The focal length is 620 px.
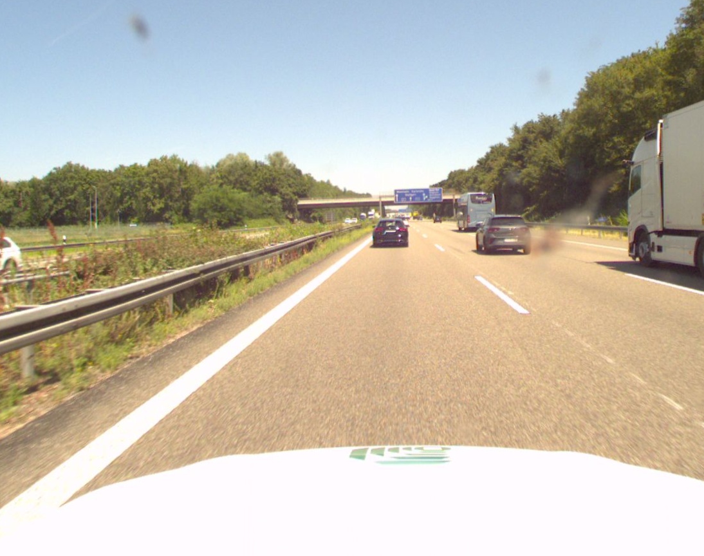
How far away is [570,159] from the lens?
185ft

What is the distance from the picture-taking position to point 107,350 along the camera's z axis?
690cm

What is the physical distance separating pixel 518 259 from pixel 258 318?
13.6 metres

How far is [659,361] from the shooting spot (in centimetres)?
630

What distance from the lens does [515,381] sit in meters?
5.79

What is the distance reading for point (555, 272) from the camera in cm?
1600

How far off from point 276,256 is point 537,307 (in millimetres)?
11235

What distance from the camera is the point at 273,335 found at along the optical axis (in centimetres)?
833

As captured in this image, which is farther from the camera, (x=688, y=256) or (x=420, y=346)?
(x=688, y=256)

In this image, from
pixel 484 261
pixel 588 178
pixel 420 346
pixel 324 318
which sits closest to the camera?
pixel 420 346

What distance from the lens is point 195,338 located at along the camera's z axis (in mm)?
8213

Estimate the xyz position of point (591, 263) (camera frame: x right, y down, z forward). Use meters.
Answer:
(7.32, -0.44, 18.63)

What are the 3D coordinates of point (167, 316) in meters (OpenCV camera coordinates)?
(-2.71, 0.53, 9.61)

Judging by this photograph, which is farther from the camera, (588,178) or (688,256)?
(588,178)

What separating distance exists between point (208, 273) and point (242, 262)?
247cm

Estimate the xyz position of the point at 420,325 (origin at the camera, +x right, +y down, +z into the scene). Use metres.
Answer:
(0.98, 0.63, 8.75)

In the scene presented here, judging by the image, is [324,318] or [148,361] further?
[324,318]

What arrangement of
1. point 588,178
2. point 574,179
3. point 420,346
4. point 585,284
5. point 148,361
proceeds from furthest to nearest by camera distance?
point 574,179 > point 588,178 > point 585,284 > point 420,346 > point 148,361

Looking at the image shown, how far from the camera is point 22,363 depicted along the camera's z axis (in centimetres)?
660

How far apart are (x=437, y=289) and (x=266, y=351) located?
6.15m

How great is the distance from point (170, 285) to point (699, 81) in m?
34.9

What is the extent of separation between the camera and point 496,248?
22.1 m

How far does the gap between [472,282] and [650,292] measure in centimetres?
384
